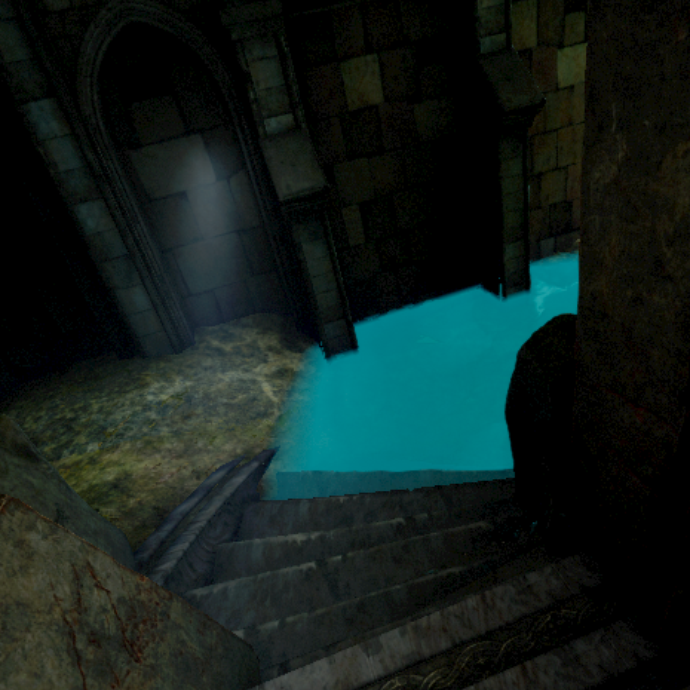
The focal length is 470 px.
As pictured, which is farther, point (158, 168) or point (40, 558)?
point (158, 168)

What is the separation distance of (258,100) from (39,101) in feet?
8.82

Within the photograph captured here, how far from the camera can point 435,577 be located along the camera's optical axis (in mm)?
2926

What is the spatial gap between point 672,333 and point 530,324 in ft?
24.0

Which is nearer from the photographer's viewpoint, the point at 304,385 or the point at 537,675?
the point at 537,675

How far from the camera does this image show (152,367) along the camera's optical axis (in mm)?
7596

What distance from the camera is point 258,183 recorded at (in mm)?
7314

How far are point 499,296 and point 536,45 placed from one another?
4.09 m

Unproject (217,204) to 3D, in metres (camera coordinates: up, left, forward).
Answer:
(2.24, 2.03, 7.74)

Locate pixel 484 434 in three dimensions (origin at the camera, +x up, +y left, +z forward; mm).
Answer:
(-1222, -1916, 6397)

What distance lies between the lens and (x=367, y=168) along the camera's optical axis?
25.5 feet

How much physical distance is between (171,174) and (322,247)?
101 inches

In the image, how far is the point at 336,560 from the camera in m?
3.54

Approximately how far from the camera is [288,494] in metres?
5.45

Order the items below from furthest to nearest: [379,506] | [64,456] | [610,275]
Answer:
[64,456], [379,506], [610,275]

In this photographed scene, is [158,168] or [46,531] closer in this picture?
[46,531]

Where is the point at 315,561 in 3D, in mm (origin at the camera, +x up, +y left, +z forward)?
(-1653, 222, 3573)

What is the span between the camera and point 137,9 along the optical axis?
241 inches

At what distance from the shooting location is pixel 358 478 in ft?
17.8

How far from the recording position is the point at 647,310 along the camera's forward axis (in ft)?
4.70

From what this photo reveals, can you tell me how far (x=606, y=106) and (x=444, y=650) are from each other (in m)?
2.08

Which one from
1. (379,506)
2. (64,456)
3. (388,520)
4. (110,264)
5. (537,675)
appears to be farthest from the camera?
(110,264)

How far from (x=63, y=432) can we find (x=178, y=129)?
4589mm
